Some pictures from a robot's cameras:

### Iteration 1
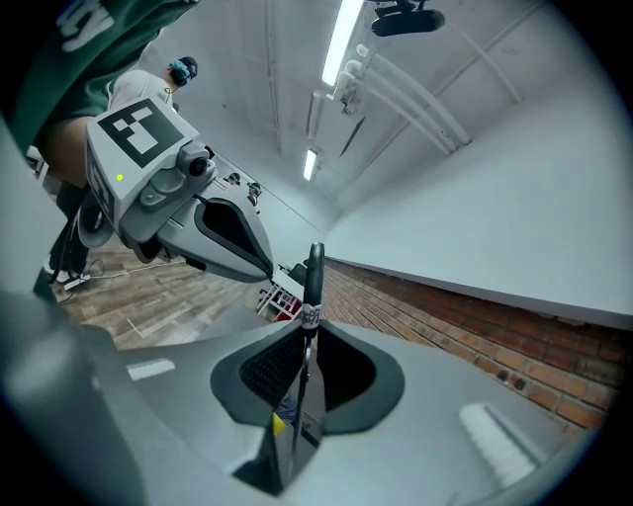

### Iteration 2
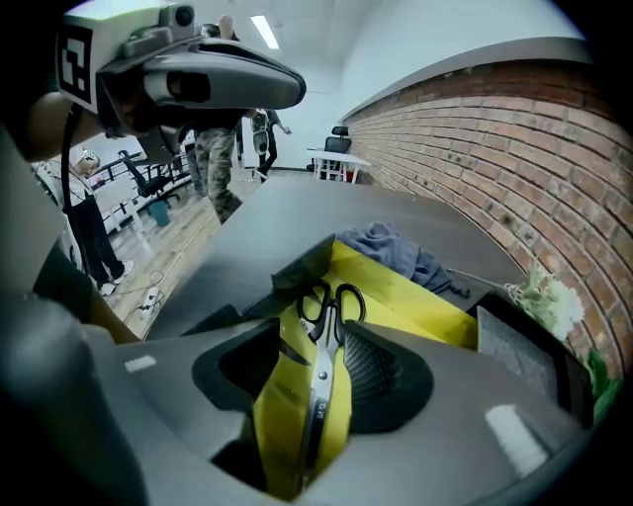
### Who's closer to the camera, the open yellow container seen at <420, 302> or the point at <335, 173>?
The open yellow container seen at <420, 302>.

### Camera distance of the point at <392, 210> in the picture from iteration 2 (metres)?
0.37 m.

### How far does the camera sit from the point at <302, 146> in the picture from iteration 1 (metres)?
3.46 m.

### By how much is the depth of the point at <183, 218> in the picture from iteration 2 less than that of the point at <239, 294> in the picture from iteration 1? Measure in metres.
0.74 m.

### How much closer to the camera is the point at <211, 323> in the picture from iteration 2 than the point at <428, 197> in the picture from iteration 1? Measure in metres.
0.94 m.

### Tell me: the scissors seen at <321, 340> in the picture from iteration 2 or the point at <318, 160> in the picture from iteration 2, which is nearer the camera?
The scissors seen at <321, 340> in the picture from iteration 2.

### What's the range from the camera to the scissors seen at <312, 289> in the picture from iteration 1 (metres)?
0.10 m.

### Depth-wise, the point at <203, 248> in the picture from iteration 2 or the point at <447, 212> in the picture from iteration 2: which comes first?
The point at <203, 248> in the picture from iteration 2.

